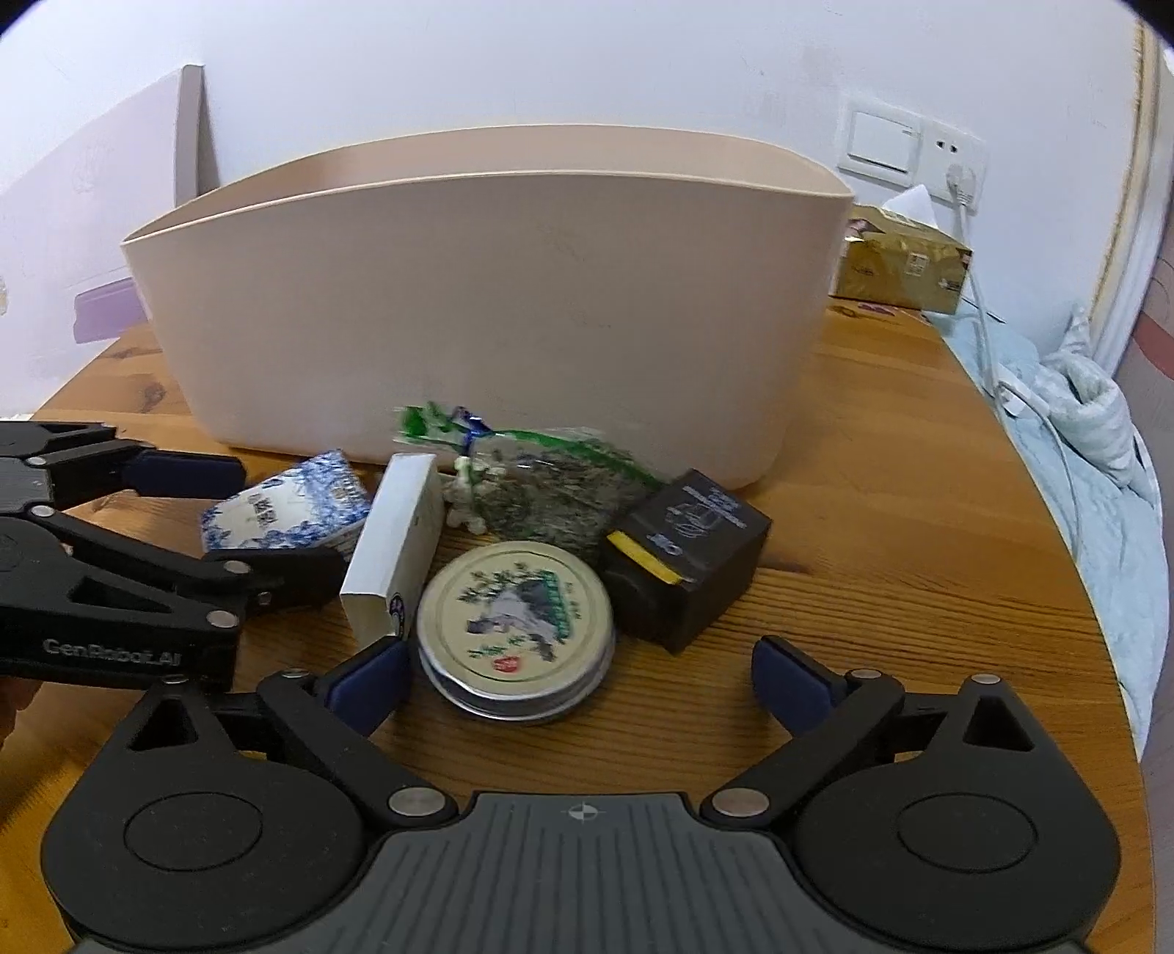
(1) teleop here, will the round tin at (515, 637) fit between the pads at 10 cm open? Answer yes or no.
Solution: Yes.
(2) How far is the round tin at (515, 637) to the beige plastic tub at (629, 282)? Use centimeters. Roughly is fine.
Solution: About 10 cm.
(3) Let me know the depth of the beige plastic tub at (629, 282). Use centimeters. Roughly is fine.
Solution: About 14 cm.
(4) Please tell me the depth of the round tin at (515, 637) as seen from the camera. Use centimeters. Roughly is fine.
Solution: About 14 cm.
